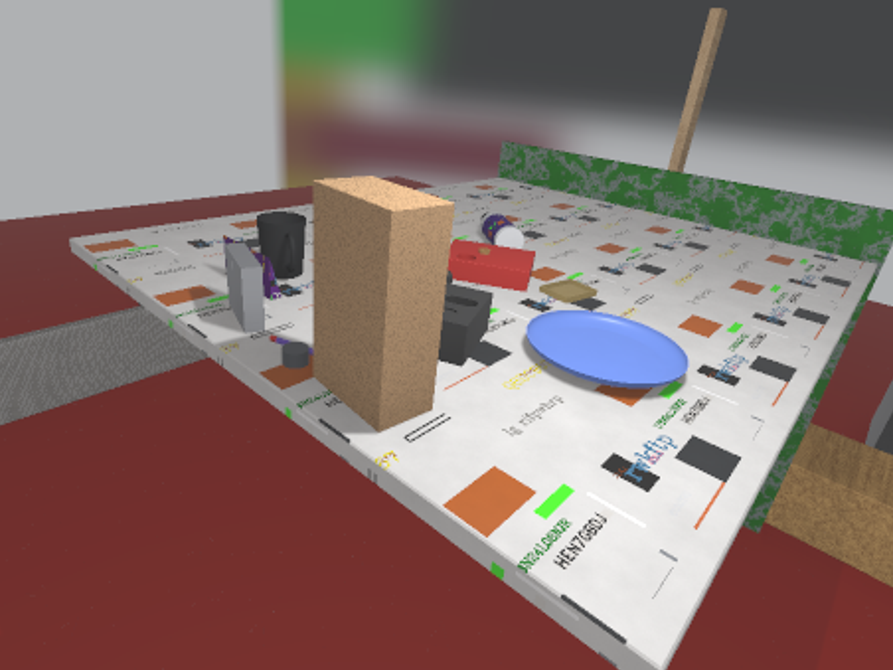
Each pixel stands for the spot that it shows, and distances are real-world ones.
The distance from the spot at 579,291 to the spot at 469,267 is 22 cm.
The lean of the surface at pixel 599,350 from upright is 90 degrees.
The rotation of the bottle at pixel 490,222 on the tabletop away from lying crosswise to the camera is 79 degrees.
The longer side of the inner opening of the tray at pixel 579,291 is 8 cm.
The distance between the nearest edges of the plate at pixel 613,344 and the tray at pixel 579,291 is 9 cm.
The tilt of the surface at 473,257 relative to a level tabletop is 8 degrees.
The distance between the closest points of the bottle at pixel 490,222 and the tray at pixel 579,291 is 17 cm.
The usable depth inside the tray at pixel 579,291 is 1 cm.
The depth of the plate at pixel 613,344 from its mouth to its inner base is 2 cm.
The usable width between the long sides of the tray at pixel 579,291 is 6 cm.
